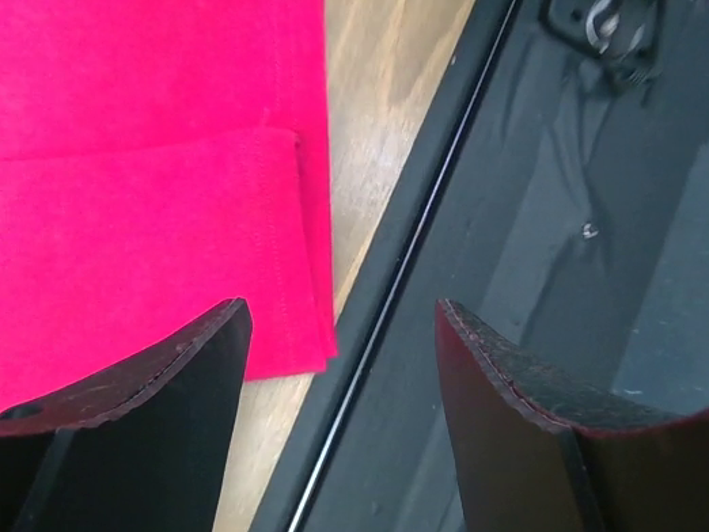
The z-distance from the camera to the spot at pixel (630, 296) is 272 mm.
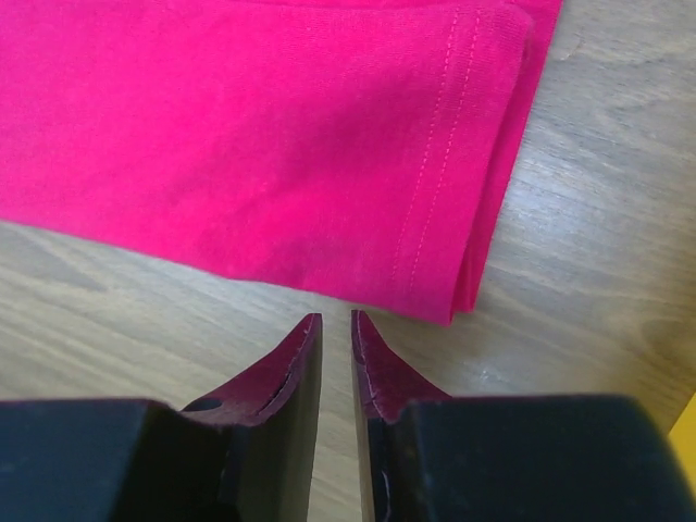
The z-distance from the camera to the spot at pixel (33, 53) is 171 mm.
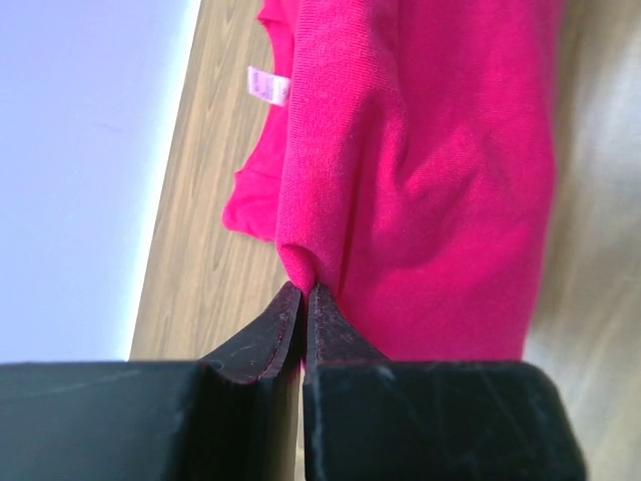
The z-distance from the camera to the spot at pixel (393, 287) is 158 mm.
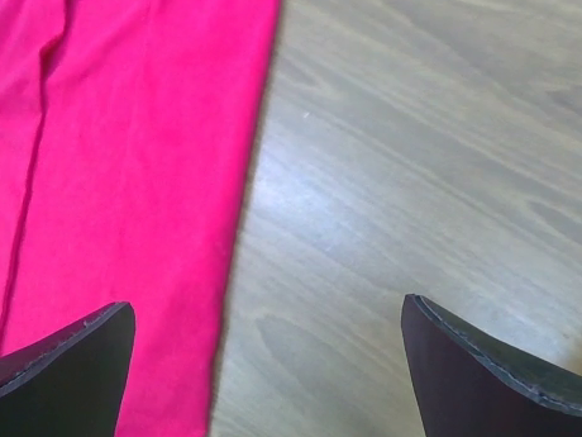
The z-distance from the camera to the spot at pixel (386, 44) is 313 mm.
